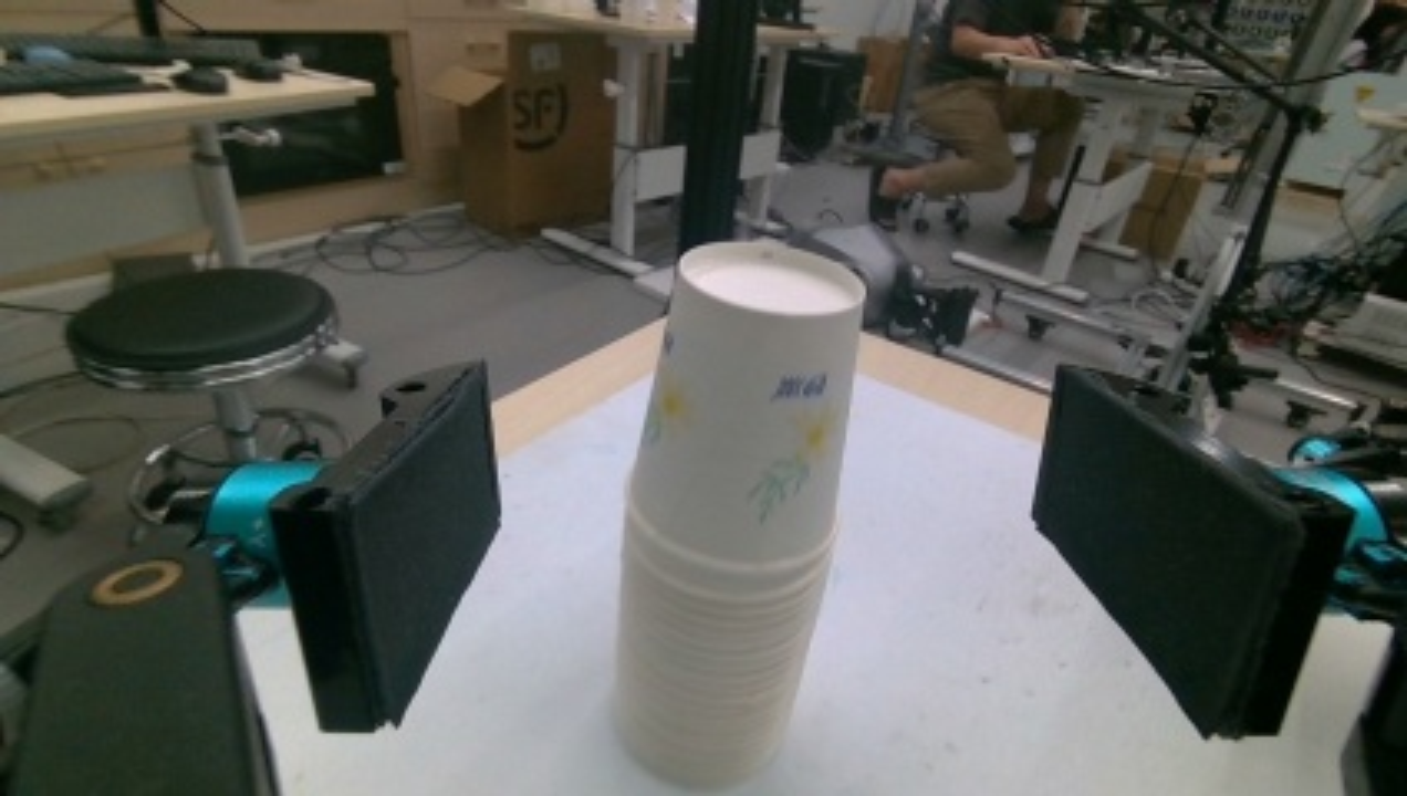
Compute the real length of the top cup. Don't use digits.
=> Nine centimetres
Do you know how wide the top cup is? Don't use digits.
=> Six centimetres
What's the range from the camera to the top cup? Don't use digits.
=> Twenty centimetres
